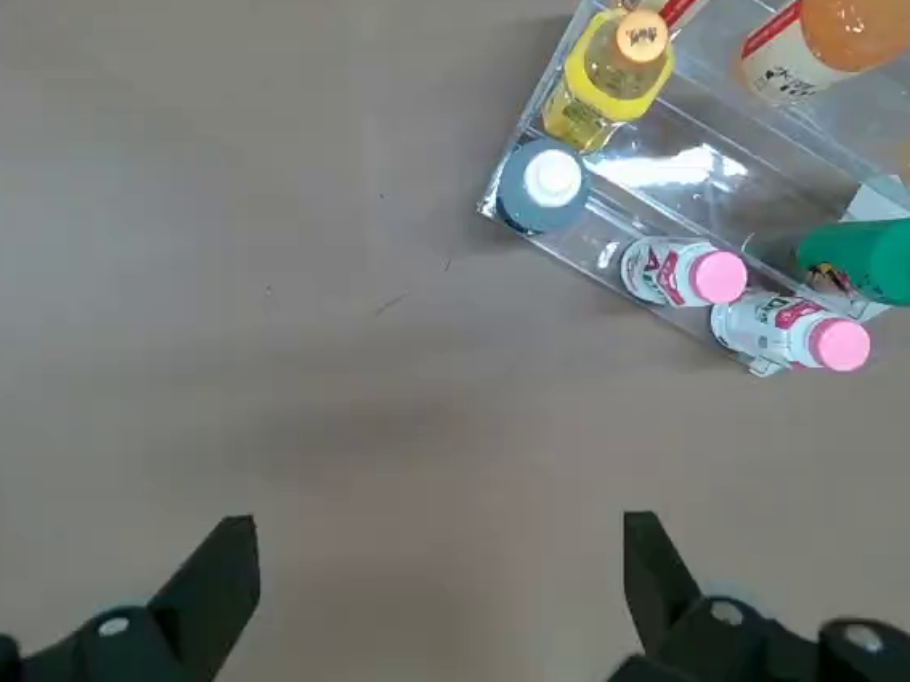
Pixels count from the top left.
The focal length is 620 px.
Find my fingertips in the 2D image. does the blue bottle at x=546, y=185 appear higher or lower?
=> Higher.
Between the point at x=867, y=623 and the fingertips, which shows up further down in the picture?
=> The point at x=867, y=623.
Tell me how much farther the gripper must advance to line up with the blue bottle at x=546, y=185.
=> 288 mm.
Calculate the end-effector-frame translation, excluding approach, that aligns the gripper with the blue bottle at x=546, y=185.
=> Right by 53 mm, up by 101 mm.
